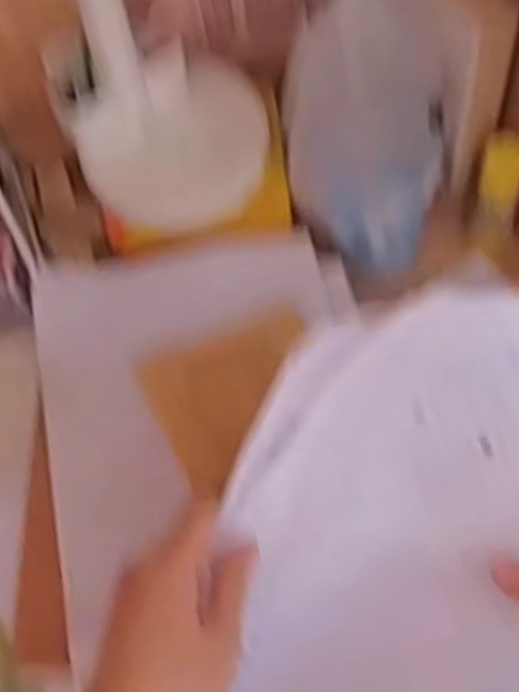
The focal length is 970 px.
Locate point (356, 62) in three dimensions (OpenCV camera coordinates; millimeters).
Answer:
(61, -176, 596)

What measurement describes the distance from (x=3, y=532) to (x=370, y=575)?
24.3 cm

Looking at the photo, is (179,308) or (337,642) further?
(179,308)

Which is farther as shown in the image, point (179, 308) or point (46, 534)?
point (179, 308)

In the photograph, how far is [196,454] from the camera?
61.2 cm

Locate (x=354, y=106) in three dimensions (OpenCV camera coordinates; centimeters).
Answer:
(6.1, -15.4, 62.0)

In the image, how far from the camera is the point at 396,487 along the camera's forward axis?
0.511 m

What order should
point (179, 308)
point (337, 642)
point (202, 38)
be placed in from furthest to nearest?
1. point (202, 38)
2. point (179, 308)
3. point (337, 642)

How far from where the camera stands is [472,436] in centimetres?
52.5

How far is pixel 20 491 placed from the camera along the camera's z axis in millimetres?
625

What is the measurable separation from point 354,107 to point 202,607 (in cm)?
33.4

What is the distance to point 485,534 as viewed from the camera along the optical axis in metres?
0.520

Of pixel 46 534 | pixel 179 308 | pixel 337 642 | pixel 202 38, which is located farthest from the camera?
pixel 202 38

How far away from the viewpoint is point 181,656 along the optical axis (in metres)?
0.436

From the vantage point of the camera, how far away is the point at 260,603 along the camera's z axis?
1.658 feet

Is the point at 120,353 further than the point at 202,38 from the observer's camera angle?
No

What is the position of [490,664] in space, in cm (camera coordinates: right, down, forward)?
(12.1, 16.7, 50.9)

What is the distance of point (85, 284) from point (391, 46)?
0.260m

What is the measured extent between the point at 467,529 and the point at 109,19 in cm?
39.2

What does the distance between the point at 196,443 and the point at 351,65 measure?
0.837ft

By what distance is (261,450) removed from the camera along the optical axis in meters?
0.447

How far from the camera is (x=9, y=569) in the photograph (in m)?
0.608

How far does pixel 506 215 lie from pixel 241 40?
0.249m
